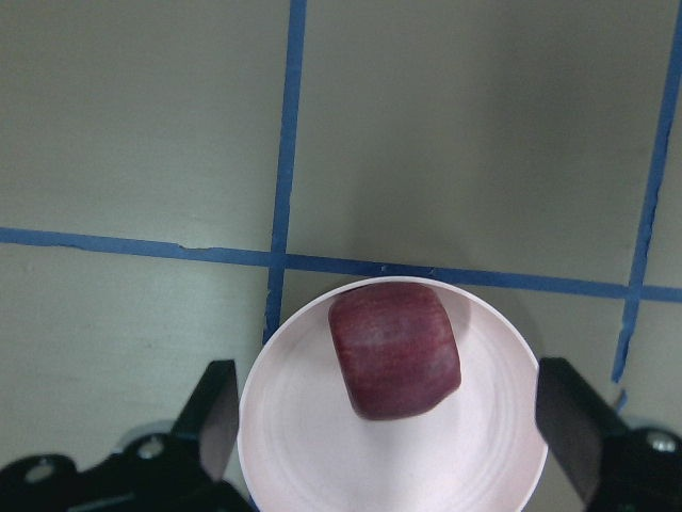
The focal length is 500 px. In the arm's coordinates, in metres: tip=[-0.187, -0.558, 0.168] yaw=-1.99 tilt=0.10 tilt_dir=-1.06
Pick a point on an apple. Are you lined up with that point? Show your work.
Apple: at (391, 330)
Going straight down, the gripper lands at: (362, 299)
Offset right in the picture ≈ 0.013 m
Offset up in the picture ≈ -0.013 m
Picture right, in the arm's axes = (cos(yaw), sin(yaw)) = (cos(-1.99), sin(-1.99)) = (-0.407, -0.913)
Picture up, in the arm's axes = (-sin(yaw), cos(yaw)) = (0.913, -0.407)
Move = offset right × picture right + offset up × picture up = 0.013 × (-0.407, -0.913) + (-0.013) × (0.913, -0.407) = (-0.017, -0.007) m
New position = tip + move = (-0.187, -0.558) + (-0.017, -0.007) = (-0.204, -0.565) m
Length of the move = √((-0.017)² + (-0.007)²) = 0.018 m
Lined up (within 0.02 m)? 0.018 < 0.02, so yes
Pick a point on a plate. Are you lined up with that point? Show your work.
Plate: at (470, 456)
Going straight down, the gripper lands at: (362, 299)
Offset right in the picture ≈ 0.075 m
Offset up in the picture ≈ -0.122 m
Picture right, in the arm's axes = (cos(yaw), sin(yaw)) = (cos(-1.99), sin(-1.99)) = (-0.407, -0.913)
Picture up, in the arm's axes = (-sin(yaw), cos(yaw)) = (0.913, -0.407)
Move = offset right × picture right + offset up × picture up = 0.075 × (-0.407, -0.913) + (-0.122) × (0.913, -0.407) = (-0.142, -0.019) m
New position = tip + move = (-0.187, -0.558) + (-0.142, -0.019) = (-0.329, -0.577) m
Length of the move = √((-0.142)² + (-0.019)²) = 0.143 m
Lined up (within 0.02 m)? 0.143 ≥ 0.02, so no
